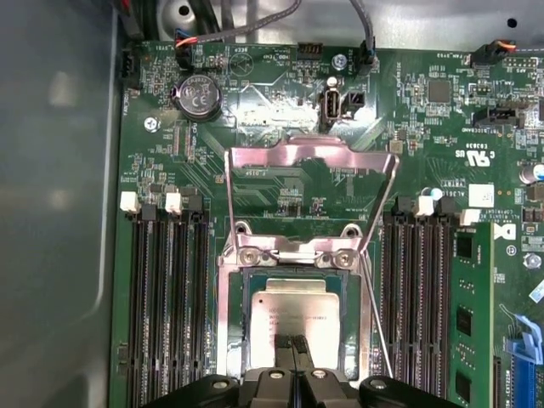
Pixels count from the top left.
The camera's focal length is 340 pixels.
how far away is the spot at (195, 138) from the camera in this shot approximately 0.170 meters
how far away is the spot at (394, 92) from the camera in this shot approximately 0.172 meters
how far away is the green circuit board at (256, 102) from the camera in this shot approximately 0.171 meters
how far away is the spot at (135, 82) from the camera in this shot approximately 0.167 meters
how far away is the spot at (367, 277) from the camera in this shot approximately 0.163 meters
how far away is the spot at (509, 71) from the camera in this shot approximately 0.173 meters
